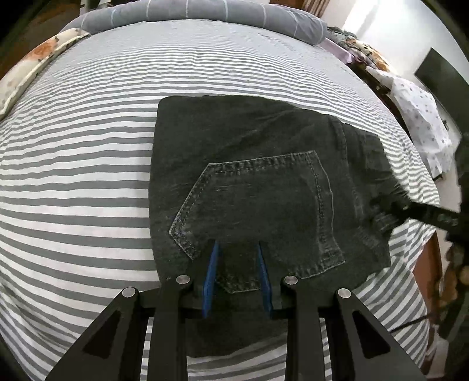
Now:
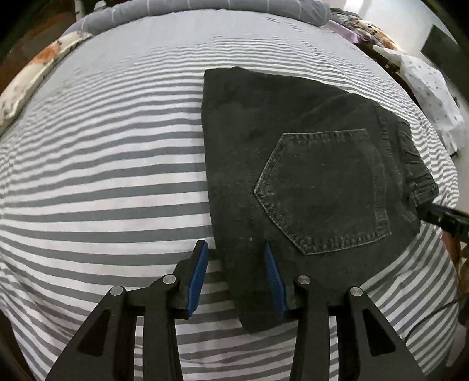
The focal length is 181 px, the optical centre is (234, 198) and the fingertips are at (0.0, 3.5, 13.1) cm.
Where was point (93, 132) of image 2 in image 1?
[70, 153]
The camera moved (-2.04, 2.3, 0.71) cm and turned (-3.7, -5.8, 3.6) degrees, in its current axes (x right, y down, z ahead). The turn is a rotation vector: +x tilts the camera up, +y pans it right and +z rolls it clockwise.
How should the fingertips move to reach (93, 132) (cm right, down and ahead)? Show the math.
Same point in image 1: (70, 153)
Lens distortion: too large to triangulate
Depth by eye ≈ 14.0 cm
Right of the camera ≈ -15.2 cm
Down from the camera ≈ -7.1 cm
Offset = (right, down, depth) − fingertips = (-15.2, -7.1, 14.0) − (0.0, 3.5, 13.1) = (-15.2, -10.6, 0.9) cm
Between the fingers? no
